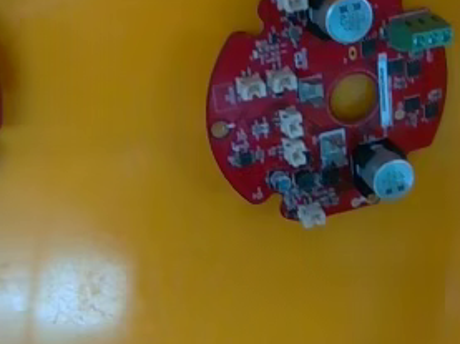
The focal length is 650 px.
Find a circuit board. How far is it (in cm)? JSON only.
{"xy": [268, 112], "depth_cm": 22.7}
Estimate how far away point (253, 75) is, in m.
0.220
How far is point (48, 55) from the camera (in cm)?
22.8
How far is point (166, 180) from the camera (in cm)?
25.0
